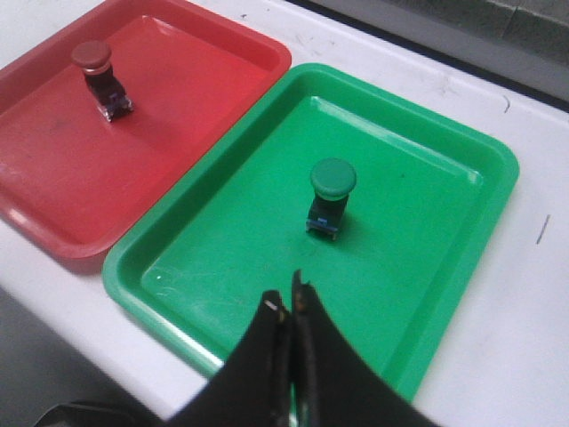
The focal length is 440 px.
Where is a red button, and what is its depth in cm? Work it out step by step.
Location: (99, 76)
Opposite edges: (85, 43), (121, 114)
Span in pixels = √((121 - 85)² + (114 - 43)²) = 80 px
True span ≈ 7.8 cm
Distance = focal length · true span / span in pixels = 440 · 7.8 / 80 = 42.9 cm
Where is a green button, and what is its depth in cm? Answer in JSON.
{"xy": [331, 193], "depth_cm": 34.6}
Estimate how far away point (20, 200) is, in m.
0.421
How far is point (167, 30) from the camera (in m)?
0.567
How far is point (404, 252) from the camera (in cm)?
39.8
